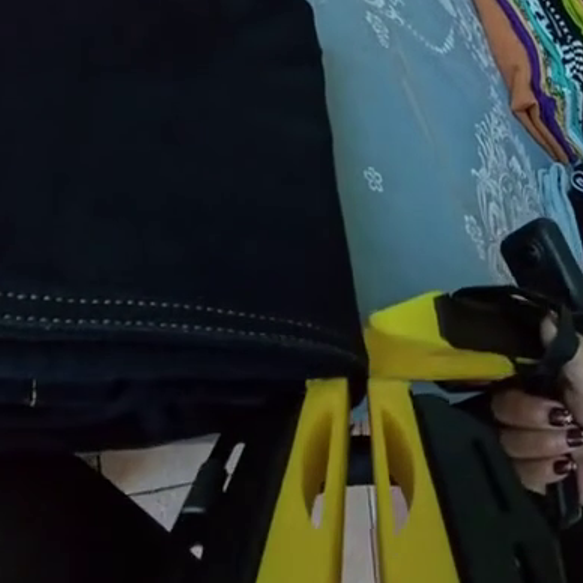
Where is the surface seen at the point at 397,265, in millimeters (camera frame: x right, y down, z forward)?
(129, -35, 516)

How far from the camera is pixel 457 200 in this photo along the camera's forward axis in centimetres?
67.2

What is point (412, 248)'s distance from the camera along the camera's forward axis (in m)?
0.547

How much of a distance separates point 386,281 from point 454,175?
12.47 inches

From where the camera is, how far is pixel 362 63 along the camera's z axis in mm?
593

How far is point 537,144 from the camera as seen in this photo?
3.758ft

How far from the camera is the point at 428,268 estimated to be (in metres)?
0.563

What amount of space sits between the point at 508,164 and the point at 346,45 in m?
0.529

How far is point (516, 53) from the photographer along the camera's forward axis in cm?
103.6

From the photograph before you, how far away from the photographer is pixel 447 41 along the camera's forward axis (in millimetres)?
867

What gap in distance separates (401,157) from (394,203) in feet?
0.307

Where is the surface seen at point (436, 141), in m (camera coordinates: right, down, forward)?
(0.232, -0.260, 0.676)

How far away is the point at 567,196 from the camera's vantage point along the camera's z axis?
988 millimetres

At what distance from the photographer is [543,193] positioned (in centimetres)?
103.4

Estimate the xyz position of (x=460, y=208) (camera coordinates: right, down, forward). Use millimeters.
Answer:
(273, -148, 671)
